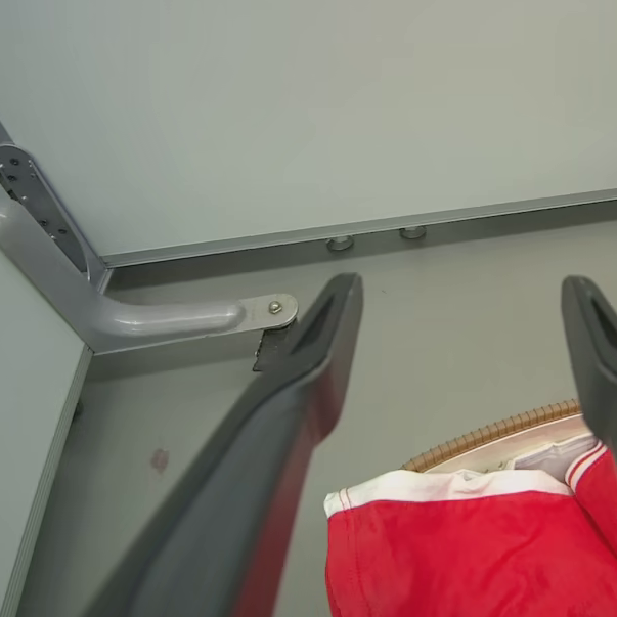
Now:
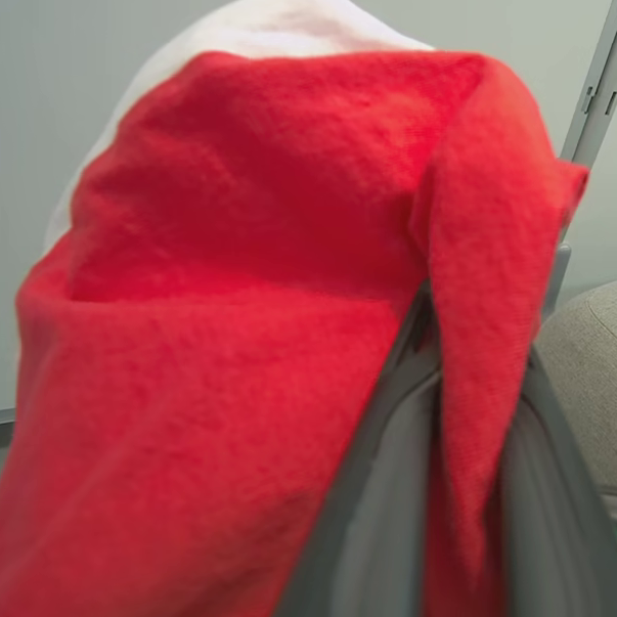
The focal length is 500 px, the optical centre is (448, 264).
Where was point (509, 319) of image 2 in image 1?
moved
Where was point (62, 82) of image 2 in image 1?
out of view
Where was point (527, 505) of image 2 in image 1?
on the gripper
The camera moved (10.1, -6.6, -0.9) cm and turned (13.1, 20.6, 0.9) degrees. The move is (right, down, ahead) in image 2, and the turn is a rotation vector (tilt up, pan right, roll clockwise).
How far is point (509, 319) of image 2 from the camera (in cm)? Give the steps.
In image 1: it moved, so can't triangulate
Estimated depth ~ 7.8 cm
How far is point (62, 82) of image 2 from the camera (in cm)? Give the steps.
In image 1: out of view, so can't triangulate
Estimated depth ~ 40.1 cm
